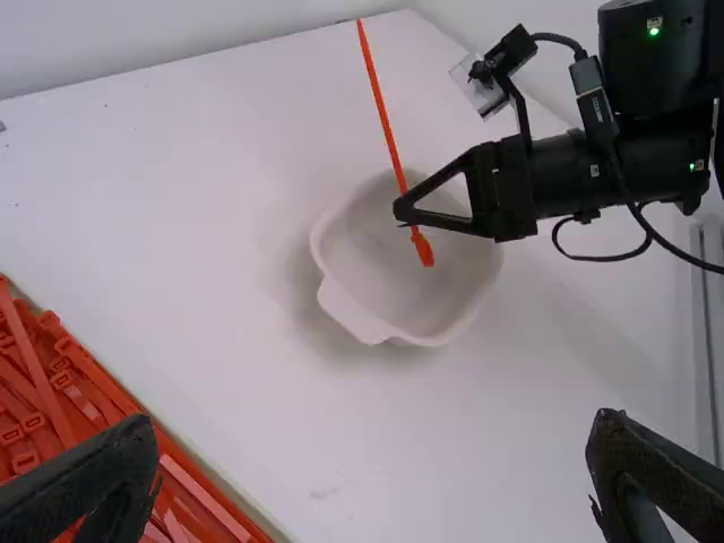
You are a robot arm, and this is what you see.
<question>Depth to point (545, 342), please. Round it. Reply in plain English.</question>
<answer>Roughly 0.43 m.</answer>
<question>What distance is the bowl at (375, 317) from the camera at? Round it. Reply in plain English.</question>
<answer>Approximately 0.31 m.</answer>
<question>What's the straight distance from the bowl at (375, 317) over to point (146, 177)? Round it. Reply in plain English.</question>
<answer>About 0.22 m, straight-line.</answer>
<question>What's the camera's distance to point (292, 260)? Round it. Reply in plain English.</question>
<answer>About 0.37 m.</answer>
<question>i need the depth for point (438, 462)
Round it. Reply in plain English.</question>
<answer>Its depth is about 0.31 m.</answer>
